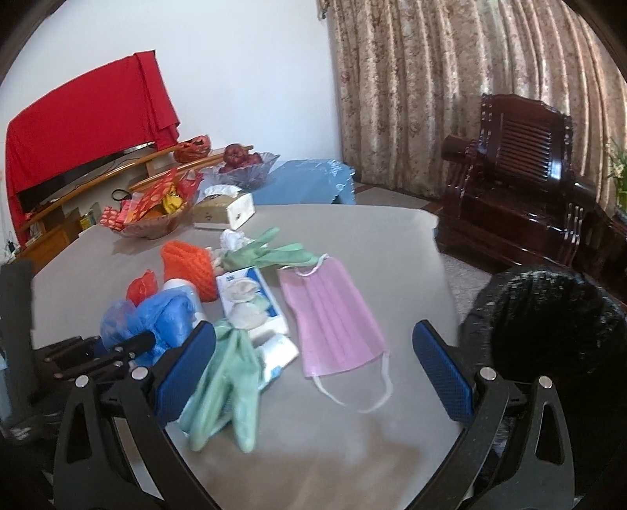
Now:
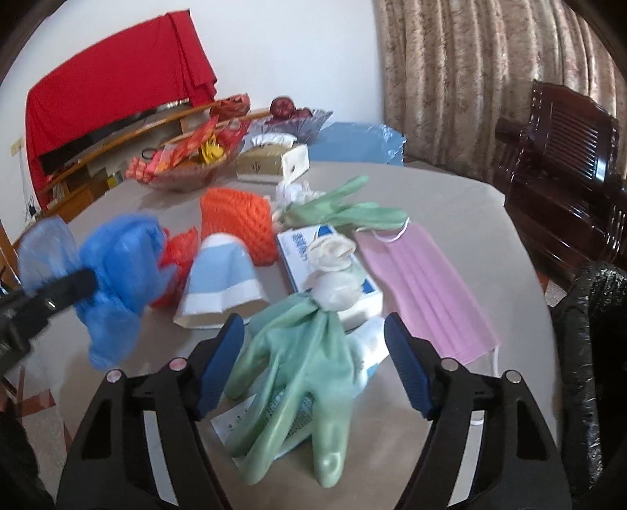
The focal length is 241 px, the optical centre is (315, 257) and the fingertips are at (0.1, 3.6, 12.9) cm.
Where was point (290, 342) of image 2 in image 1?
[217, 351]
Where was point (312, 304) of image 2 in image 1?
[228, 325]
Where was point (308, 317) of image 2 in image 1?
[227, 333]
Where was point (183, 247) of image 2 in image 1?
[149, 289]
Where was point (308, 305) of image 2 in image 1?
[226, 326]
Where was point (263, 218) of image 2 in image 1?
[205, 265]
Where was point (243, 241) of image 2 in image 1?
[192, 283]
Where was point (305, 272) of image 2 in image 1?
[232, 304]
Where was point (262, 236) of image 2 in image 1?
[206, 279]
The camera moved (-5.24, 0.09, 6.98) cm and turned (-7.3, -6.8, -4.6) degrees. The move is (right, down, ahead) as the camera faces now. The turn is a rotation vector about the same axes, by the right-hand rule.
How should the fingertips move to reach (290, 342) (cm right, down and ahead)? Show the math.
In image 1: (217, 351)
Lens distortion: too large to triangulate
Estimated depth ~ 13.0 cm
Right of the camera ~ -1.4 cm
Down from the camera ~ 4.8 cm
From the fingertips = (right, down, depth) - fingertips = (-1.4, 4.8, 13.0) - (0.1, 3.6, 12.9) = (-1.5, 1.2, 0.1) cm
Between the fingers? maybe
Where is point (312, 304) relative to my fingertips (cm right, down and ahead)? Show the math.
In image 1: (228, 325)
Lens distortion: too large to triangulate
Estimated depth ~ 13.8 cm
Right of the camera = (x - centre x) * depth / focal length = (312 - 315) * 13.8 / 241 = -0.2 cm
Down from the camera = (y - centre y) * depth / focal length = (304 - 257) * 13.8 / 241 = 2.7 cm
From the fingertips = (right, down, depth) - fingertips = (-0.2, 2.7, 13.8) - (0.1, 3.6, 12.9) = (-0.3, -0.9, 0.9) cm
Between the fingers? maybe
